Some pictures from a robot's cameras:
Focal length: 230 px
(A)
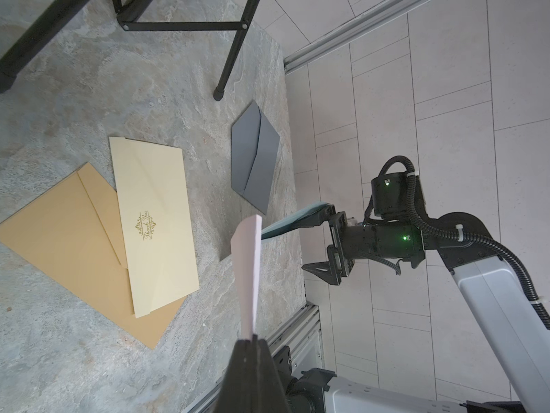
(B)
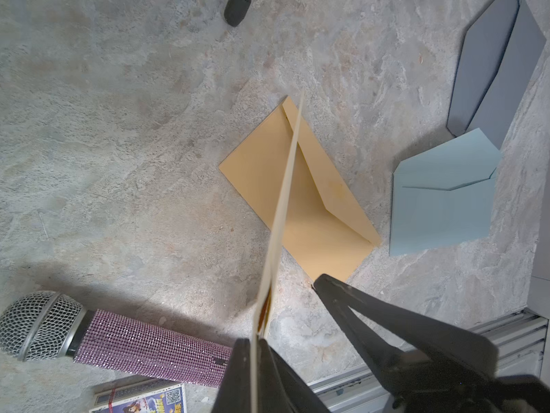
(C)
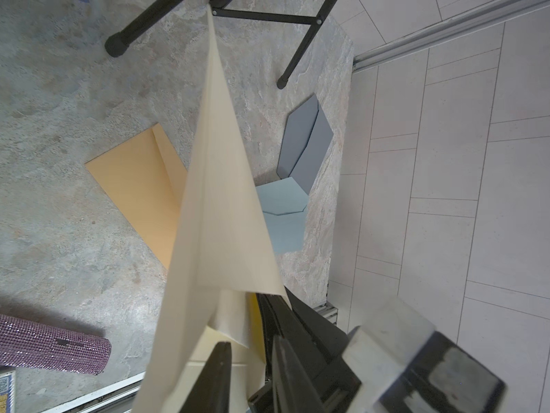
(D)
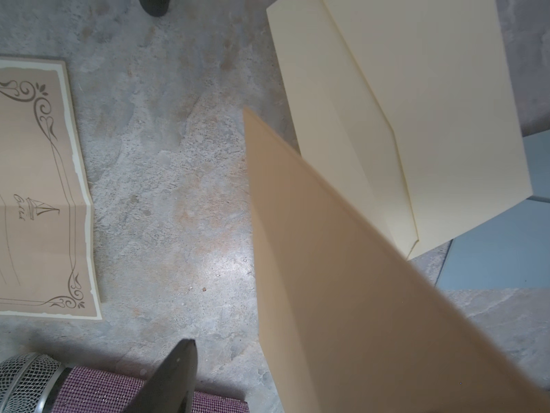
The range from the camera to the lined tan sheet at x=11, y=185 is 15 centimetres.
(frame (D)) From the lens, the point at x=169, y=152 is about 16 centimetres away.
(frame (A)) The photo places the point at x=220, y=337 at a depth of 40 centimetres.
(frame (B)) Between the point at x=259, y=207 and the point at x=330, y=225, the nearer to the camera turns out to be the point at x=259, y=207.
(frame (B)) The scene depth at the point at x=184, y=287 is 23 centimetres.
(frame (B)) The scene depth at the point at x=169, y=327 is 23 centimetres.
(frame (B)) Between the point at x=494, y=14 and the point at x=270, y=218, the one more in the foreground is the point at x=270, y=218.
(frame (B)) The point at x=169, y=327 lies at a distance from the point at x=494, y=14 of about 58 centimetres.
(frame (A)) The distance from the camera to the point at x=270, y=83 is 62 centimetres.
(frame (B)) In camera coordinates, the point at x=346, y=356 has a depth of 33 centimetres.
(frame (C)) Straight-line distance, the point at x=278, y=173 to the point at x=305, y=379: 45 centimetres.
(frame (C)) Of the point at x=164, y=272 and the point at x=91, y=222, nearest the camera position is the point at x=91, y=222.
